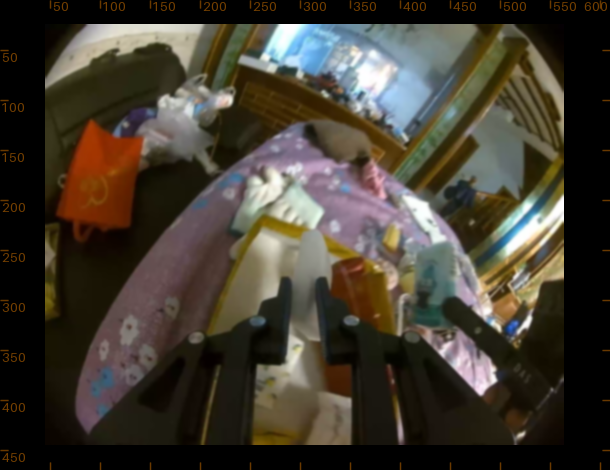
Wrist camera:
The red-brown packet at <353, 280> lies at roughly 20.5 cm from the camera.
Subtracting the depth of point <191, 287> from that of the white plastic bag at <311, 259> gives -3.0 cm.
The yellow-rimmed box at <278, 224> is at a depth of 21.8 cm.
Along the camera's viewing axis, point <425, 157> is 115.3 cm out.
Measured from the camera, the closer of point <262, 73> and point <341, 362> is point <341, 362>.
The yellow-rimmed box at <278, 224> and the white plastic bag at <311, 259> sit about 10.3 cm from each other.
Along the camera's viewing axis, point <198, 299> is 15.4 cm out.
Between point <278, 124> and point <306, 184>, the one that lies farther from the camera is point <278, 124>.
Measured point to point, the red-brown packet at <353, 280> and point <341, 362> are 14.8 cm apart.
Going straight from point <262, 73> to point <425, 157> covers 120.3 cm.
